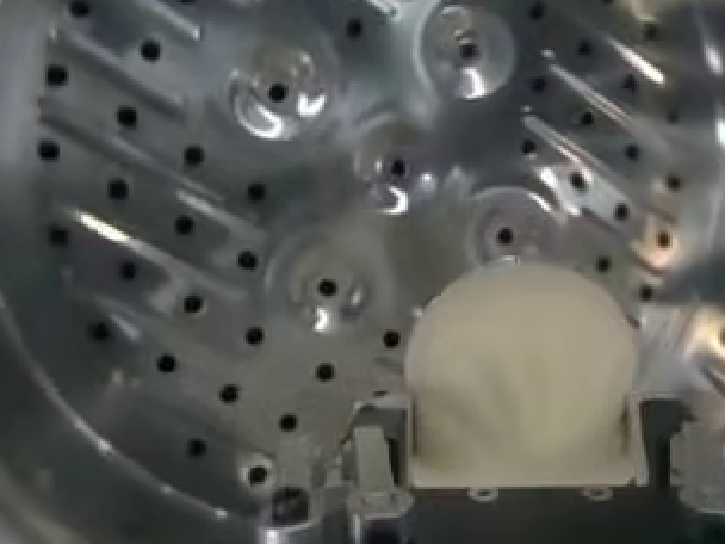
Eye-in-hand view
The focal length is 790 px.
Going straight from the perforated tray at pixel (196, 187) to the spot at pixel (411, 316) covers 3.6 in.
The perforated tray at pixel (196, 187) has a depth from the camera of 11.2 in.
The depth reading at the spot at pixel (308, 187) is 11.5 in.
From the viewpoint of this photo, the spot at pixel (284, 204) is 11.5 in away.
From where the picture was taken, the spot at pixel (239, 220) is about 11.4 in away.
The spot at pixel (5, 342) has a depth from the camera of 11.0 in.
